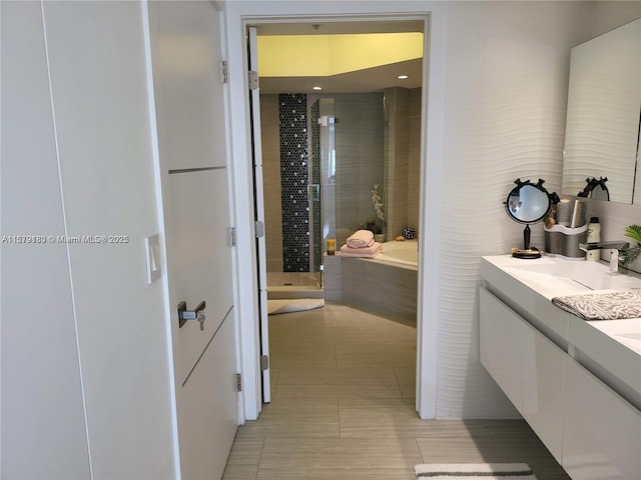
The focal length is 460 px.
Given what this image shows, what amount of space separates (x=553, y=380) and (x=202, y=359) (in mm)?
1322

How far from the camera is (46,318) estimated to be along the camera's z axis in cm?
85

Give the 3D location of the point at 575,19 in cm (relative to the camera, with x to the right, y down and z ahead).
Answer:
(121, -105, 218)

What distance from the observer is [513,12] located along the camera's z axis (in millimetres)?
2162

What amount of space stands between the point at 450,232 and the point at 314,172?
2.99 metres

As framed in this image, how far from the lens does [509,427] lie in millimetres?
2459

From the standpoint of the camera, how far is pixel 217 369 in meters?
2.06

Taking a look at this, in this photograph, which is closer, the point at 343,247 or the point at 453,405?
the point at 453,405

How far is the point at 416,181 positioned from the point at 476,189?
2679mm

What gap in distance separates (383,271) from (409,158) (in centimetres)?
145

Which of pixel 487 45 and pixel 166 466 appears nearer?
pixel 166 466

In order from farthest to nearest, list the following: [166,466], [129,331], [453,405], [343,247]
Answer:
[343,247] → [453,405] → [166,466] → [129,331]

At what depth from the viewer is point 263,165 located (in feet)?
17.2

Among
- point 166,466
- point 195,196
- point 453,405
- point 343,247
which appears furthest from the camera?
point 343,247

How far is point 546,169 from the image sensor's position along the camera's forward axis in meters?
2.30

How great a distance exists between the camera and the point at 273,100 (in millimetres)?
5133

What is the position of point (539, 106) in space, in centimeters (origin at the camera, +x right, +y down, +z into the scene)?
(107, -65, 224)

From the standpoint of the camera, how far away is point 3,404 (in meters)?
0.74

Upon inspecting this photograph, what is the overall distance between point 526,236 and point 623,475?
124cm

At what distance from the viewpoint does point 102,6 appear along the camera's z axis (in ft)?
3.41

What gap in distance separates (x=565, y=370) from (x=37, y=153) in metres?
1.66

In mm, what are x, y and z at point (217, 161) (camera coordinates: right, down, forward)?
(-464, -355, 2076)

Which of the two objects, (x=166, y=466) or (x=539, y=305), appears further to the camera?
(x=539, y=305)
